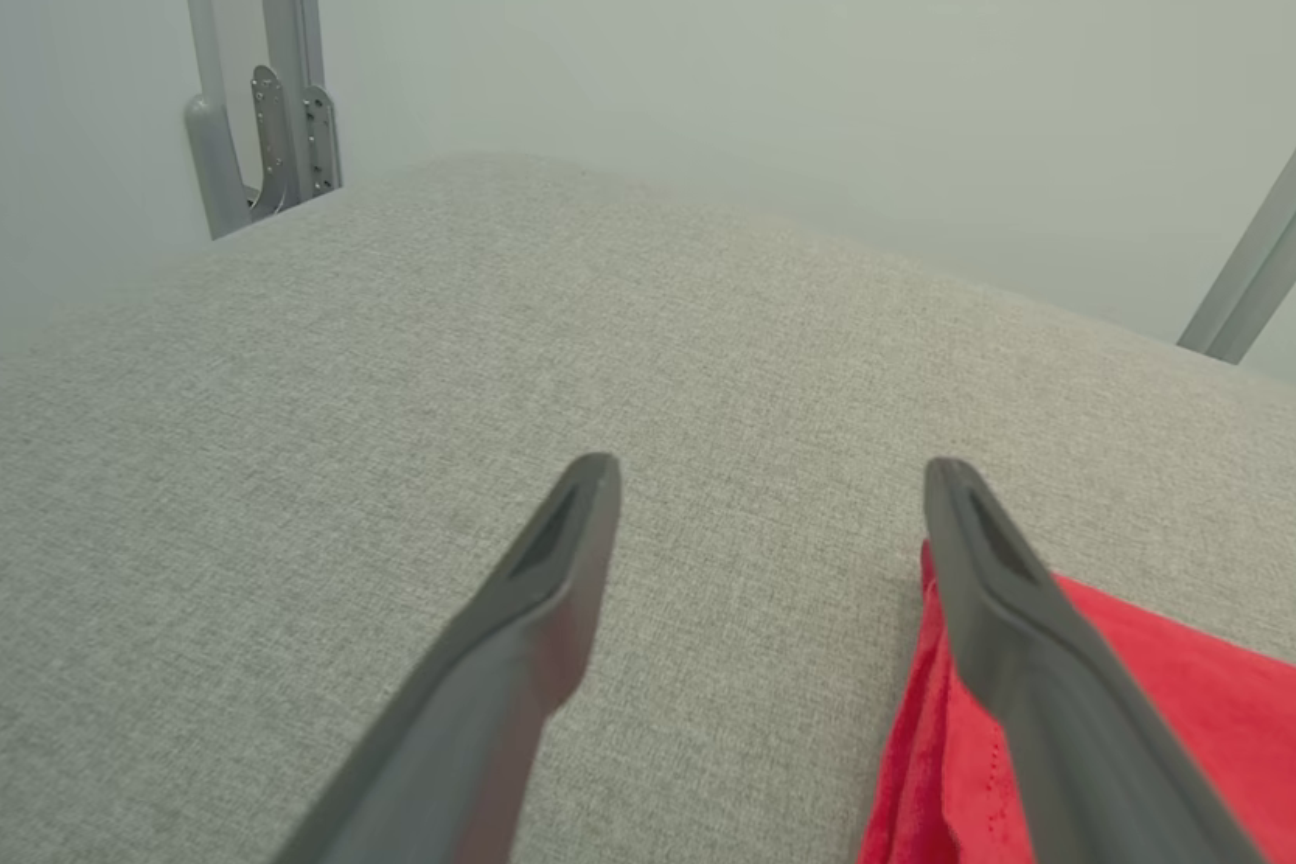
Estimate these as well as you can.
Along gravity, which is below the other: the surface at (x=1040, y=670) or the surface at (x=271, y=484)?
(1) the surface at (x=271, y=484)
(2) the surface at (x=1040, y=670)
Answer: 1
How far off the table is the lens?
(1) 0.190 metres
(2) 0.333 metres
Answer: 1
